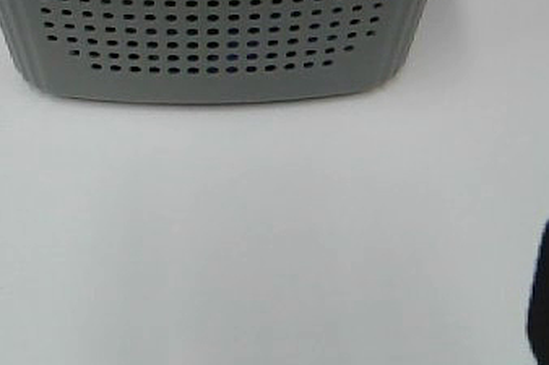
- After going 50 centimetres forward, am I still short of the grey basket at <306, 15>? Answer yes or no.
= no
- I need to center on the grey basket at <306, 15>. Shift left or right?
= right
